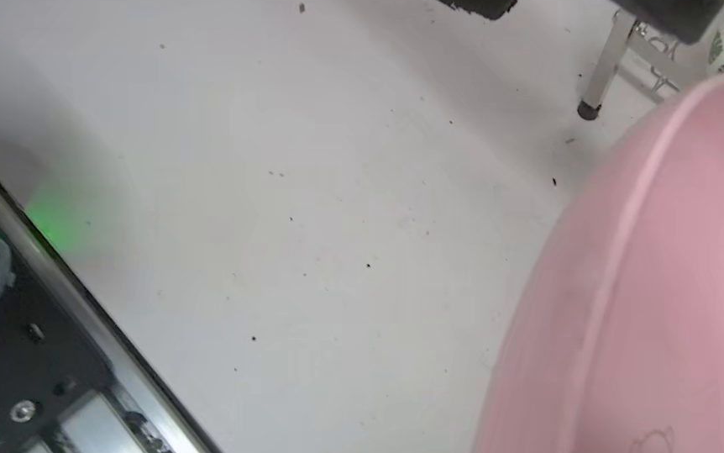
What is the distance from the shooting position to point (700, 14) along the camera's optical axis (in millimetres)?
111

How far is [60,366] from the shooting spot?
1.085 feet

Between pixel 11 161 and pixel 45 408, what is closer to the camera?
pixel 45 408

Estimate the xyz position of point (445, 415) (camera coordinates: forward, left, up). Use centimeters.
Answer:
(31.5, -4.9, -9.7)

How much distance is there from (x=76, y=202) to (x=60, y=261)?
3.6 cm

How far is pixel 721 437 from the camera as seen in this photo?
0.149m

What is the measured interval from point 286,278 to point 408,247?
0.246ft

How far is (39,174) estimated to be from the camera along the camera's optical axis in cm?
39.1

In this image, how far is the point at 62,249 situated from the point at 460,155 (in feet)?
0.804

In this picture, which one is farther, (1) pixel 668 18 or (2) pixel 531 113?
(2) pixel 531 113

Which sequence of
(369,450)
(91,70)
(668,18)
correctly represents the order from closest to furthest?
1. (668,18)
2. (369,450)
3. (91,70)

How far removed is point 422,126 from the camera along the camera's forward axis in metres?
0.400

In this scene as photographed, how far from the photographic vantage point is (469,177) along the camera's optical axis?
1.249 ft

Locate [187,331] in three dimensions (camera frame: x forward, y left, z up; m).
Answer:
(0.344, 0.091, -0.054)

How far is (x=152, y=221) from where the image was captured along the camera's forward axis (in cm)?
37.4

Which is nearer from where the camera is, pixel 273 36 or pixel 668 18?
pixel 668 18

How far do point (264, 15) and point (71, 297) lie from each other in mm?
225

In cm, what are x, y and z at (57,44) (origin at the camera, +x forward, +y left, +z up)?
(43.6, 20.2, 11.9)

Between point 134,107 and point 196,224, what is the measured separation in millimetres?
97

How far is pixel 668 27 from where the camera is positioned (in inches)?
4.25

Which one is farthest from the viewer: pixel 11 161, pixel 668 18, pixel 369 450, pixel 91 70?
pixel 91 70

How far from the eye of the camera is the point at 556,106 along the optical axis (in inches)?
15.94

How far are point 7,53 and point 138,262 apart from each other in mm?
181
